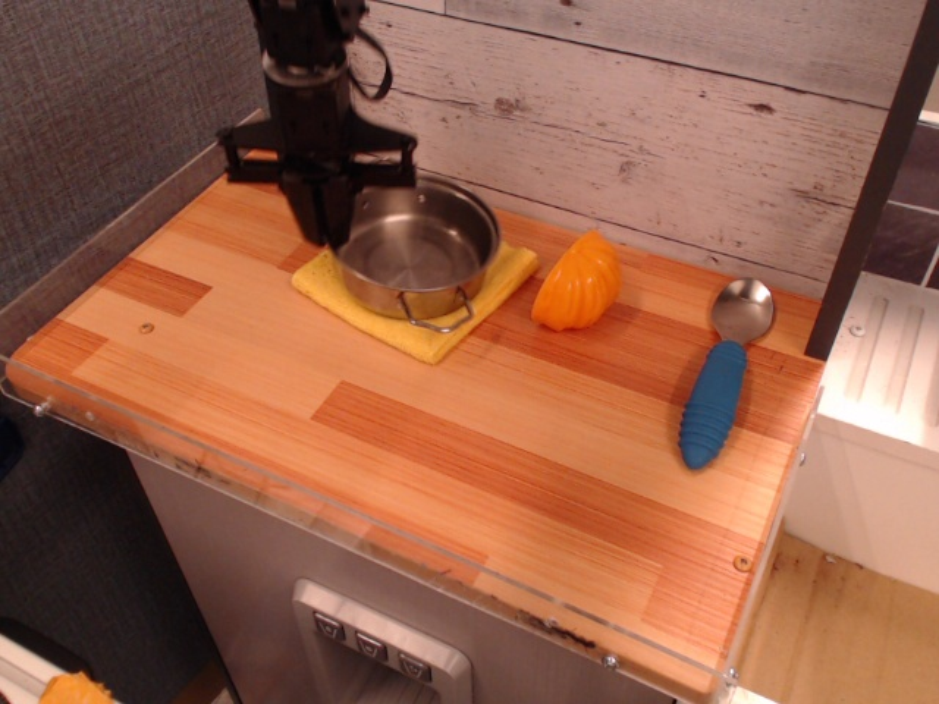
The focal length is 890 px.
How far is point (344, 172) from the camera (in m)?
0.463
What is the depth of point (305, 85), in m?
0.414
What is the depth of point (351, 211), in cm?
47.9
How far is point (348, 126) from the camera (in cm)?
46.4
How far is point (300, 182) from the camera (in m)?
0.464
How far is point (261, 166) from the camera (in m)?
0.471
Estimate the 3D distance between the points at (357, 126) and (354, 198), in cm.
3.7
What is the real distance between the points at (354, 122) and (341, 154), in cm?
1.8
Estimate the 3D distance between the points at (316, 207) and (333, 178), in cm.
3.7
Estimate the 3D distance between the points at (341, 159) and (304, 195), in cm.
2.8
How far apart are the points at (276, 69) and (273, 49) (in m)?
0.009
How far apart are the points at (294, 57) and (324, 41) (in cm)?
1.8
